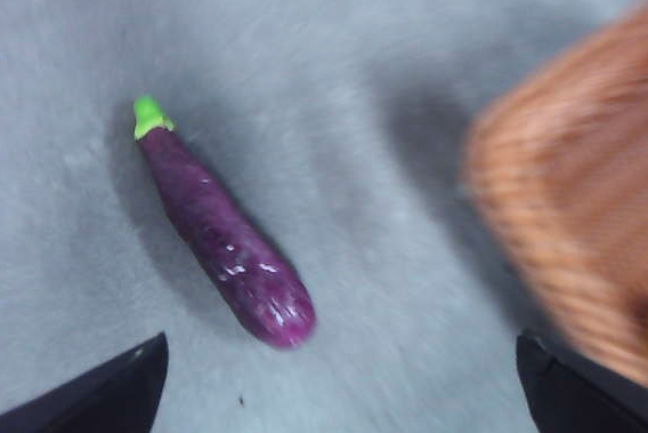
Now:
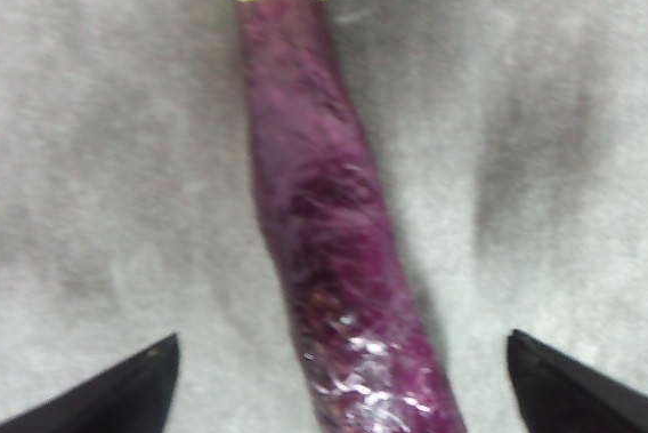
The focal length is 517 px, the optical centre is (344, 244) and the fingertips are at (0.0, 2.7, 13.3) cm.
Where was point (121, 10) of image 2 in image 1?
[86, 163]
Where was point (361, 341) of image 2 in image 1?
[231, 246]
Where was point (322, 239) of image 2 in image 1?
[199, 211]
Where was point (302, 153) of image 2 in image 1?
[181, 182]
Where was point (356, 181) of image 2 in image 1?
[207, 185]
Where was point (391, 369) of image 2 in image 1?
[251, 255]
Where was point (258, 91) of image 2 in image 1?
[156, 166]
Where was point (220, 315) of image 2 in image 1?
[170, 288]
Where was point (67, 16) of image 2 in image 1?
[62, 172]
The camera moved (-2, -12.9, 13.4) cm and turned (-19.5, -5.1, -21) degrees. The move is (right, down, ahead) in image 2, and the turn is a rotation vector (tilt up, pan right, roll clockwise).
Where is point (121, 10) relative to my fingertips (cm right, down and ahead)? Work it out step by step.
Match in image 1: (86, 163)
Lens distortion: small
With the camera's turn undone = (86, 163) rotated by (19.5, 5.1, 21) degrees = (191, -119)
Parallax in y = -119 − 10 = -129 px
Pixels from centre = -119 − 244 = -363 px
Depth = (focal length × move down − pixels from centre × move ahead) / parallax = (517 × (-12.9) − (-363) × 13.4) / (-129) = (-6669.3 − (-4864.2)) / (-129) = -1805.1 / (-129) = 14.0 cm
Right of the camera = (x − centre x) × depth / focal length = (121 − 344) × 14.0 / 517 = -6.0 cm
Down from the camera = (y − centre y) × depth / focal length = (10 − 244) × 14.0 / 517 = -6.3 cm
Offset = (right, down, depth) − fingertips = (-6.0, -6.3, 14.0) − (0.0, 2.7, 13.3) = (-6.0, -9.0, 0.7) cm
If I closed now, would that point be between the fingertips? no
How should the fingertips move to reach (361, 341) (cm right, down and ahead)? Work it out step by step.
Match in image 1: (231, 246)
Lens distortion: small
With the camera's turn undone = (231, 246) rotated by (19.5, 5.1, 21) degrees = (312, 33)
Parallax in y = 33 − 341 = -308 px
Pixels from centre = 33 − 244 = -211 px
Depth = (focal length × move down − pixels from centre × move ahead) / parallax = (517 × (-12.9) − (-211) × 13.4) / (-308) = (-6669.3 − (-2827.4)) / (-308) = -3841.9 / (-308) = 12.5 cm
Right of the camera = (x − centre x) × depth / focal length = (361 − 344) × 12.5 / 517 = 0.4 cm
Down from the camera = (y − centre y) × depth / focal length = (341 − 244) × 12.5 / 517 = 2.3 cm
Offset = (right, down, depth) − fingertips = (0.4, 2.3, 12.5) − (0.0, 2.7, 13.3) = (0.4, -0.4, -0.8) cm
If I closed now, would that point be between the fingertips? yes
